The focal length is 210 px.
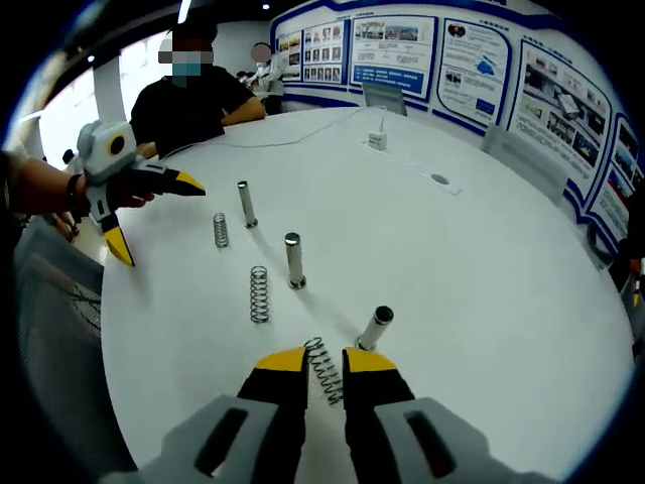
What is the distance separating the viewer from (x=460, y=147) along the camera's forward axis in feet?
1.95

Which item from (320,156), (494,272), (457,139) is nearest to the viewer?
(494,272)

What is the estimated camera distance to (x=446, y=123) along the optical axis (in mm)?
1603

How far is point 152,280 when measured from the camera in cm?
17.8

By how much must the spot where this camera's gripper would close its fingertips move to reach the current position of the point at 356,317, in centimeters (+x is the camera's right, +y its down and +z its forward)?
(2.1, -0.4, 4.6)

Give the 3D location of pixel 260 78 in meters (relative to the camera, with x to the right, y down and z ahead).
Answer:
(-0.761, -1.961, 1.769)

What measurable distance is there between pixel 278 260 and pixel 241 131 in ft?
1.83

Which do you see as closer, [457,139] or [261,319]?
[261,319]

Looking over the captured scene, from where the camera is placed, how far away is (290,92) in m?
3.37

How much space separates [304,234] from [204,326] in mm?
144

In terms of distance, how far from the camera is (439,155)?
47.6 centimetres

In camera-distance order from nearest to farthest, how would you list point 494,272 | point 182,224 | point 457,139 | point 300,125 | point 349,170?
point 494,272 → point 182,224 → point 349,170 → point 300,125 → point 457,139

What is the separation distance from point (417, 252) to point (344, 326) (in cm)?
12.3

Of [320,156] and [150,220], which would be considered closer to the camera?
[150,220]

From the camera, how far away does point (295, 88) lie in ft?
10.44

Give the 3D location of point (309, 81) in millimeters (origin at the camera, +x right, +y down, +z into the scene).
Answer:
(-289, -2877, 2808)

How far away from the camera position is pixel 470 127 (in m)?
1.42

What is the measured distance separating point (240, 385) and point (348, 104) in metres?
3.25

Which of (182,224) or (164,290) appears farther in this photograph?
(182,224)

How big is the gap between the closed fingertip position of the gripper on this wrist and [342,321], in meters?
0.04

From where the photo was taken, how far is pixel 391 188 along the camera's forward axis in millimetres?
322

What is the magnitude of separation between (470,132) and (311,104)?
2730mm

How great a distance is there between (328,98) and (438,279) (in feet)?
11.53

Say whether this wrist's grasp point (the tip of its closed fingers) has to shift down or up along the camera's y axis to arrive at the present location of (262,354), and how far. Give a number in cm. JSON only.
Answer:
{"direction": "down", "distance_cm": 2.0}

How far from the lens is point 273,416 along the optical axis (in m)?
0.05

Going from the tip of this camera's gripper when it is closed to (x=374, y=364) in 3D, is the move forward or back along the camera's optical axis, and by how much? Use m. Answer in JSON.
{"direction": "back", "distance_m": 0.045}

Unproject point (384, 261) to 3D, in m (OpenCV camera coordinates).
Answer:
(0.060, 0.014, 0.215)
